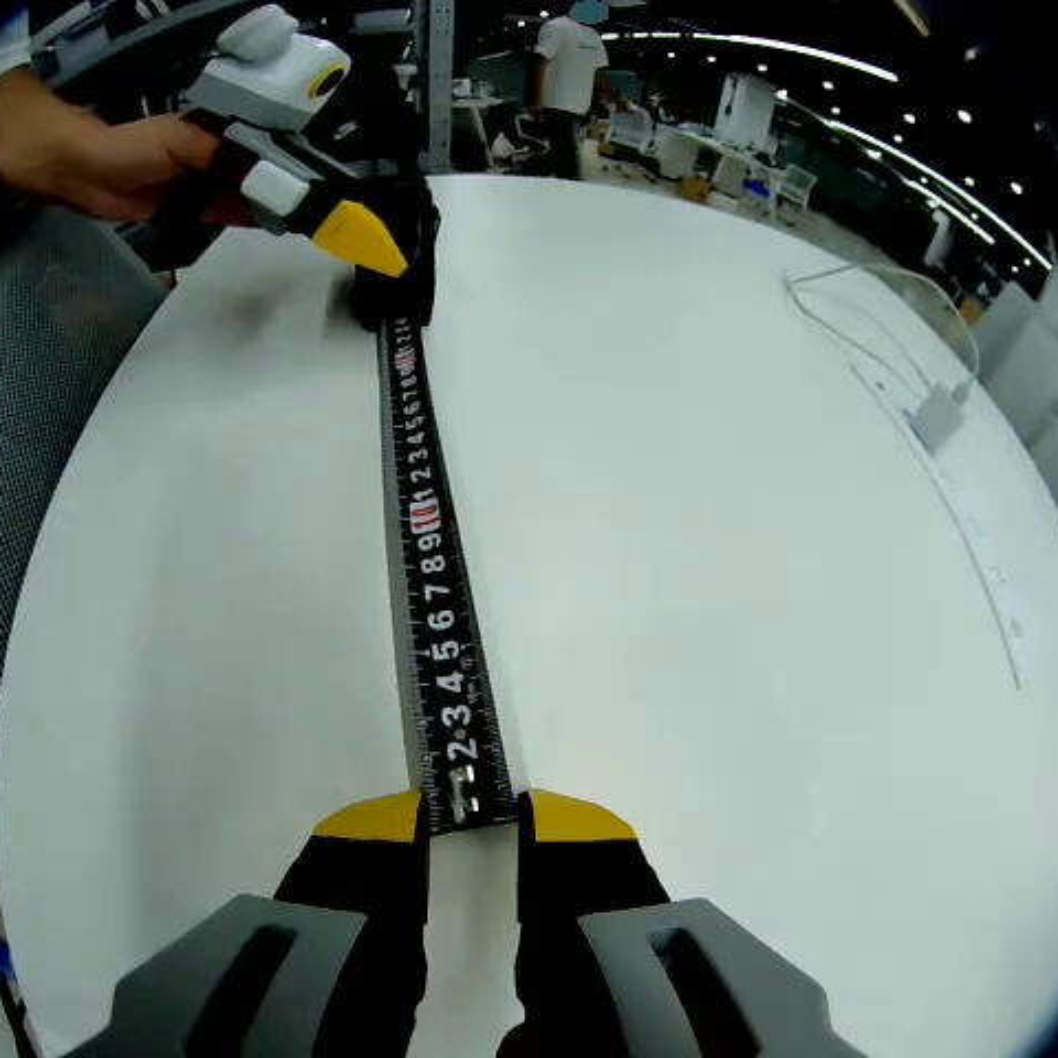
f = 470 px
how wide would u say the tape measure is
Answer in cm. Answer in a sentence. The tape measure has a width of 2.5 cm.
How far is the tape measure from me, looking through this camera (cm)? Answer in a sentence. The estimated depth of the tape measure from the camera is 13.1 cm.
